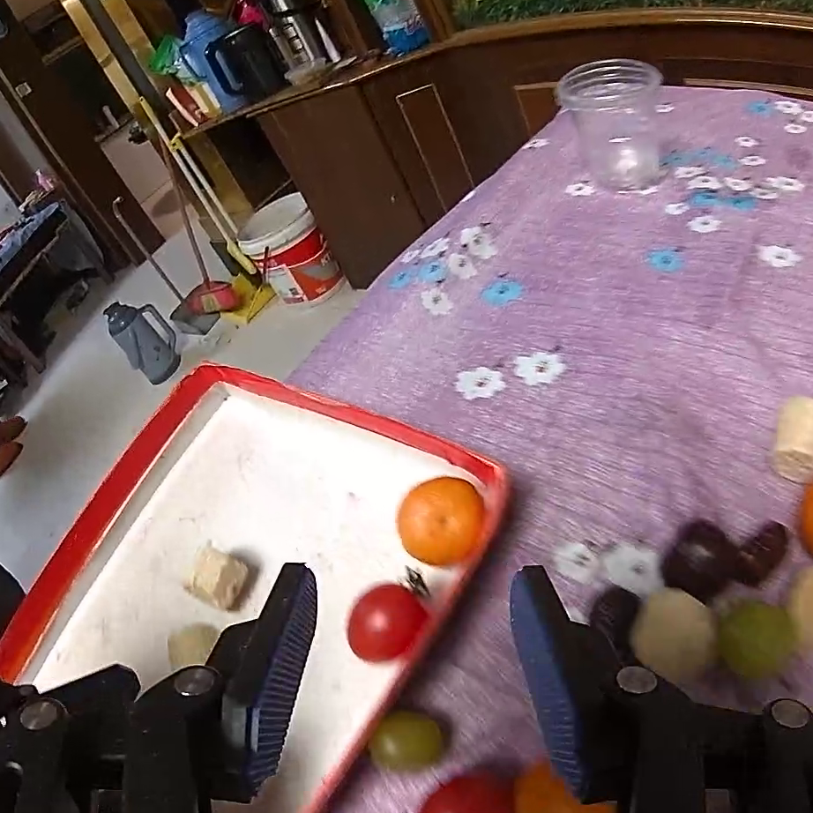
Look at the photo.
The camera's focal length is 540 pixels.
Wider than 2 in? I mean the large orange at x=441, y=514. No
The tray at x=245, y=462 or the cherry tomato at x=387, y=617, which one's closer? cherry tomato
